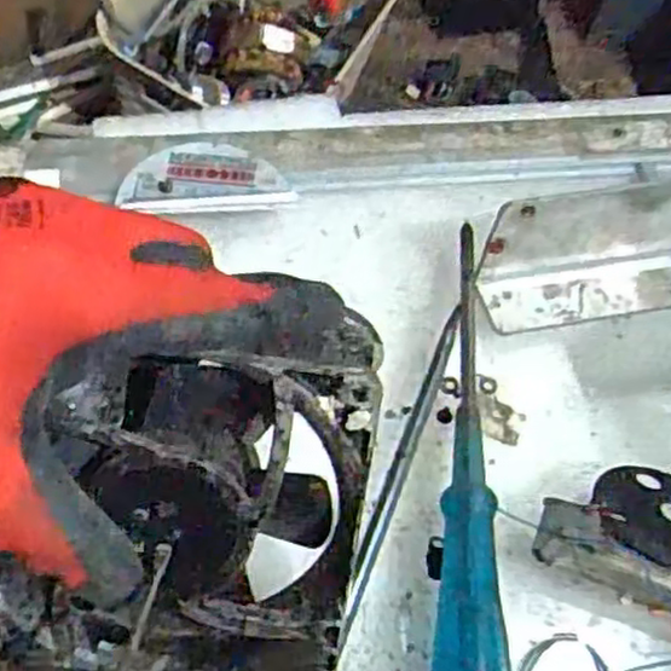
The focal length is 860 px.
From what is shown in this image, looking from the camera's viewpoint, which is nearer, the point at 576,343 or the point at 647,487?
the point at 647,487

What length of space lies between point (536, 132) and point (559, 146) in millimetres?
15

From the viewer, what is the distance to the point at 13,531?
229 millimetres

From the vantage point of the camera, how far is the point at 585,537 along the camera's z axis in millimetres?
324

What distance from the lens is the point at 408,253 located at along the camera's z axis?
17.09 inches

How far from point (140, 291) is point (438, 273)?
0.226 meters

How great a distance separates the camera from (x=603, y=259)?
42.5 cm

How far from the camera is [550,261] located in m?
0.421

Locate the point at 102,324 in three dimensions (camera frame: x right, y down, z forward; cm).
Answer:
(-6.0, -0.3, 22.0)

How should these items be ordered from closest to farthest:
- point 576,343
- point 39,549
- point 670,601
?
point 39,549 < point 670,601 < point 576,343

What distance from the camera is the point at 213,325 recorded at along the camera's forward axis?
235 millimetres

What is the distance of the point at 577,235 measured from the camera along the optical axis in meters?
0.414

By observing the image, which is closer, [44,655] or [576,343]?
[44,655]

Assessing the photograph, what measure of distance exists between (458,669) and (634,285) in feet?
0.702

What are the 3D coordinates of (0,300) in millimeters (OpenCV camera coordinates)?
(-82, -9, 207)

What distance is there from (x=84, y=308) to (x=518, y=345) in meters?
0.237

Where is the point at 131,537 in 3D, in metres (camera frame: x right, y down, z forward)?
(-0.062, 0.061, 0.254)

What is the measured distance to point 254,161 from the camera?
17.51 inches

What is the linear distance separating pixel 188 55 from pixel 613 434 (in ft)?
1.807

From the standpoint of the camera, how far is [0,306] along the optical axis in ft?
0.681

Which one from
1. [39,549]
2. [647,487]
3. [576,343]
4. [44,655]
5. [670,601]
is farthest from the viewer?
[576,343]

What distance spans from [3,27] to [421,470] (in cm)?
73.1

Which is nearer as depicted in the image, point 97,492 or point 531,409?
point 97,492
